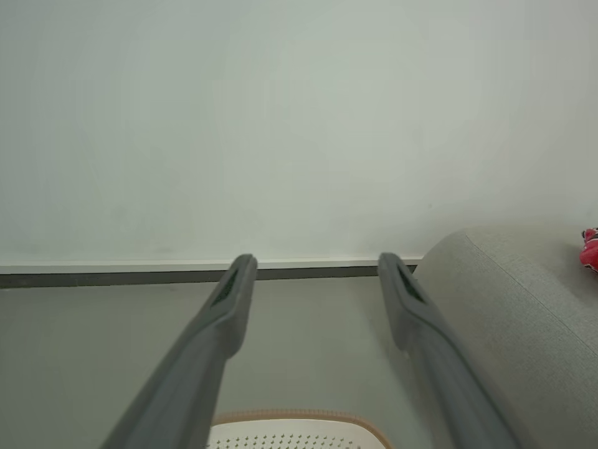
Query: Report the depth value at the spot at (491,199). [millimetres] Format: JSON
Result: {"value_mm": 885}
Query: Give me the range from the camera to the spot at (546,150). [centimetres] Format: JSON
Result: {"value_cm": 83.0}
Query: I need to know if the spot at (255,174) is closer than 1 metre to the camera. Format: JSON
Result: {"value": true}
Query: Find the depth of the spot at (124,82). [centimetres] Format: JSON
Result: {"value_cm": 50.9}
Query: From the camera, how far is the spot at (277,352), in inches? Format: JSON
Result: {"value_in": 25.4}
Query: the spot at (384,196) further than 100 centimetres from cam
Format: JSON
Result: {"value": false}
